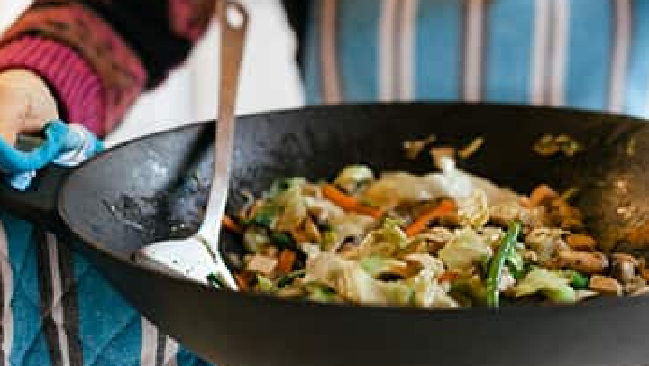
Find the distance between the metal spoon and the camera. Around 105.1 cm.
Please identify which of the sweater cuff at (54,74) and the cabbage piece at (356,282) is nearest the camera. The cabbage piece.
